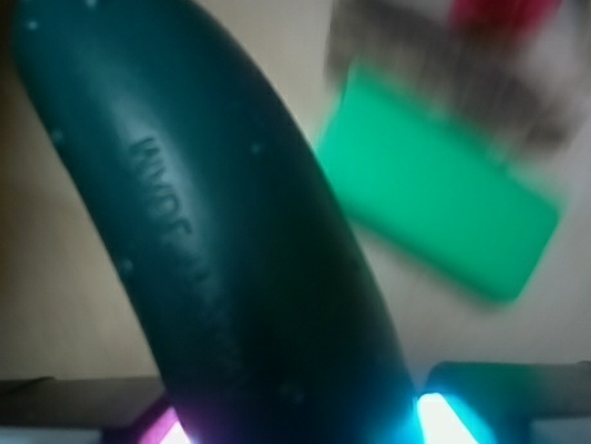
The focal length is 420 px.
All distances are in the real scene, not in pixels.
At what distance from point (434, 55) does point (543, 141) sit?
3.4 cm

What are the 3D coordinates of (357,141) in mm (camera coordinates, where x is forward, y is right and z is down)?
(101, 15, -19)

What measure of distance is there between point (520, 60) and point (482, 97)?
0.045 ft

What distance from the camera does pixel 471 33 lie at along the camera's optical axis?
10.4 centimetres

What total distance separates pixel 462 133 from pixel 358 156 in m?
0.026

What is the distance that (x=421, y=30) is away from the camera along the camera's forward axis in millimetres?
104

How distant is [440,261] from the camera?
0.326ft

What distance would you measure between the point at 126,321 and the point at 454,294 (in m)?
0.082

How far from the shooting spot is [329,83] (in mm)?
105

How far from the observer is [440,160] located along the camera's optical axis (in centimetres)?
10.0

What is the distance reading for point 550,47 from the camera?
0.338ft

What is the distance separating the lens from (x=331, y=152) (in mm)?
101

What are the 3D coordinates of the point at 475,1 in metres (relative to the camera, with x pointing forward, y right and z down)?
(0.103, 0.044, -0.054)

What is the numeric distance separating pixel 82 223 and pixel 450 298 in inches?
3.72

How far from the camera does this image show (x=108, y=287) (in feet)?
0.345

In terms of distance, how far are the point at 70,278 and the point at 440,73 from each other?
0.105 meters

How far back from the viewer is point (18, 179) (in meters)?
0.108

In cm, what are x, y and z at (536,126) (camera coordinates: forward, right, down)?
(10.2, 5.9, -2.4)
